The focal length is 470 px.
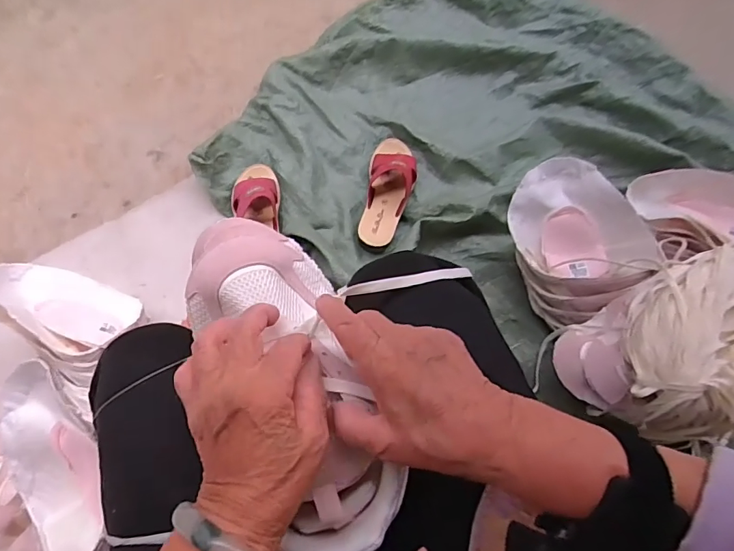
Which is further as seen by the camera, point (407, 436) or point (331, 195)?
point (331, 195)

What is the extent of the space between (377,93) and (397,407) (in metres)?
0.874

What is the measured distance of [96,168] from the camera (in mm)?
856

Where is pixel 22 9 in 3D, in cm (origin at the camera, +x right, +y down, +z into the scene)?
(-77.3, -59.5, 98.2)

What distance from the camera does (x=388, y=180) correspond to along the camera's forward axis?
35.47 inches

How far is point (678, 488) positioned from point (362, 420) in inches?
6.13

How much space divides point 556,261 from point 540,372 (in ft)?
0.594

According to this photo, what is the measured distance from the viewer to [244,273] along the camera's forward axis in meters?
0.335

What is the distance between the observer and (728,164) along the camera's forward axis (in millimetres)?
948

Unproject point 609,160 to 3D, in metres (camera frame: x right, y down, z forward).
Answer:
(0.462, -0.221, 0.962)

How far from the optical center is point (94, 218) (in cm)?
83.0

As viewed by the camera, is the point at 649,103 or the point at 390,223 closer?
the point at 390,223

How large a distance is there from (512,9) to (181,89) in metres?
0.731

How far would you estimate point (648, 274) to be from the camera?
2.327 feet

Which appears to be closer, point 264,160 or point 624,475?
point 624,475

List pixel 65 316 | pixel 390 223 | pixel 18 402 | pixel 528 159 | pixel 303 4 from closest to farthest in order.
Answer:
pixel 18 402
pixel 65 316
pixel 390 223
pixel 528 159
pixel 303 4

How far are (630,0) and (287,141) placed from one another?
3.064 feet

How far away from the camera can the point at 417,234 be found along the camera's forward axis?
2.663ft

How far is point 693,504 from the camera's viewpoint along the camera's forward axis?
0.236 metres

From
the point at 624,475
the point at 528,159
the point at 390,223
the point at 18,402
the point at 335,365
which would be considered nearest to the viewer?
the point at 624,475

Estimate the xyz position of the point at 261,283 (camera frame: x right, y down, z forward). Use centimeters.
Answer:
(-7.8, 0.6, 33.8)

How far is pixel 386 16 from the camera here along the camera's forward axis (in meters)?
1.055

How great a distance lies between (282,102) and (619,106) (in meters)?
0.646
